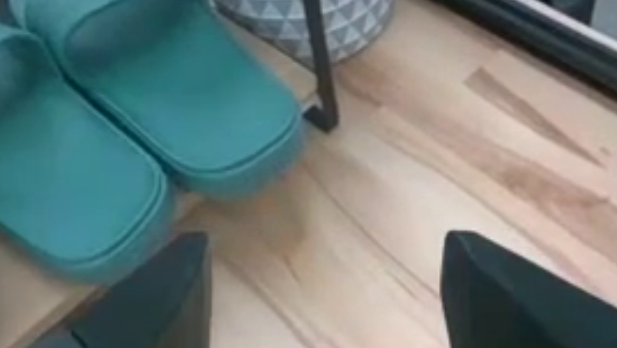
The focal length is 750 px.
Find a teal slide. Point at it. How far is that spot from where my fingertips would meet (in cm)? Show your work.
Where the fingertips would meet: at (329, 256), depth ≈ 10.9 cm
Teal slide: at (113, 3), depth ≈ 44.9 cm
Ahead = object depth - fingertip depth = 44.9 - 10.9 = 34.0 cm
Right of the fingertips ≈ -9.6 cm
Down from the fingertips ≈ -9.4 cm
Total distance = sqrt(ahead^2 + right^2 + down^2) = sqrt(34.0^2 + (-9.6)^2 + (-9.4)^2) = 36.6 cm
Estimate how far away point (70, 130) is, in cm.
43.7
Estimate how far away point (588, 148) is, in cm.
44.8
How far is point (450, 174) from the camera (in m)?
0.456
